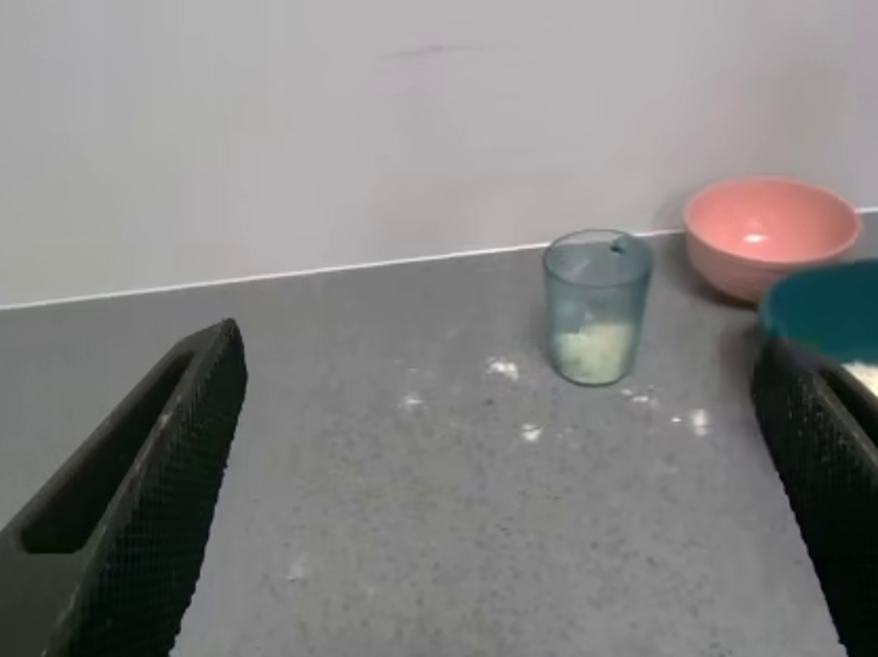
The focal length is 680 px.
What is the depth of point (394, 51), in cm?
62.2
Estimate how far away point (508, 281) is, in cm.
71.2
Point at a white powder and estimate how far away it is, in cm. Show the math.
Location: (592, 348)
Endpoints: (556, 353), (628, 353)
Size in pixels = 628 - 556 = 72 px
Physical size: about 5.8 cm
Depth = focal length * physical size / size in pixels = 680 * 5.8 / 72 = 54.8 cm
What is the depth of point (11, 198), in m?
0.71
